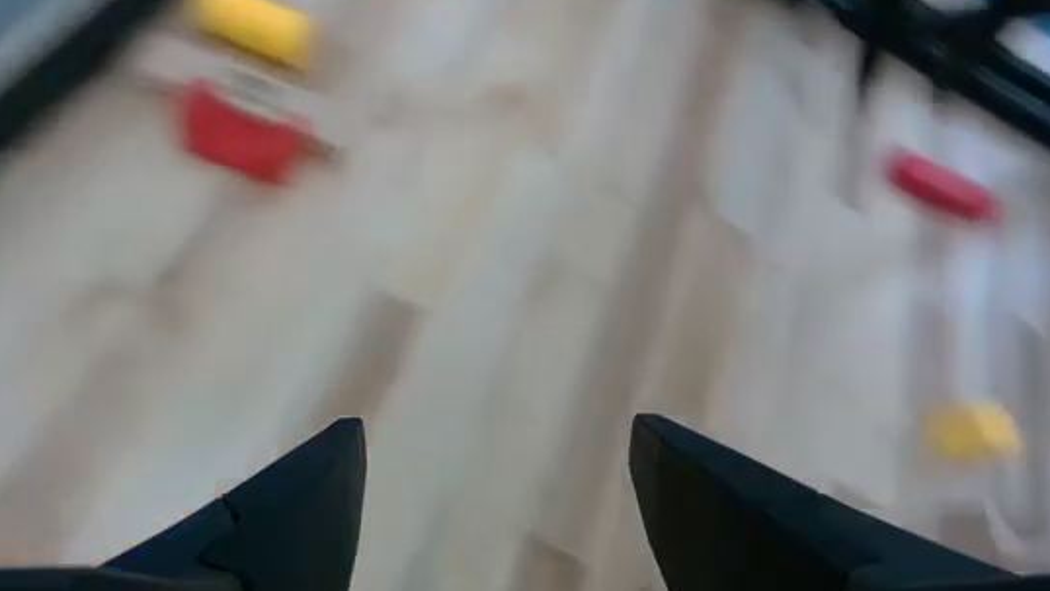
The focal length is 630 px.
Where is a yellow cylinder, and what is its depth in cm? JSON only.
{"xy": [235, 14], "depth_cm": 36.3}
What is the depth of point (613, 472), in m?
0.344
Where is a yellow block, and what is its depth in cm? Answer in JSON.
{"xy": [972, 433], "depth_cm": 39.7}
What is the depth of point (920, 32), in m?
0.568
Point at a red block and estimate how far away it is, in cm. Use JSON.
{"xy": [248, 143], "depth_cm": 34.4}
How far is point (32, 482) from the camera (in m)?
0.266
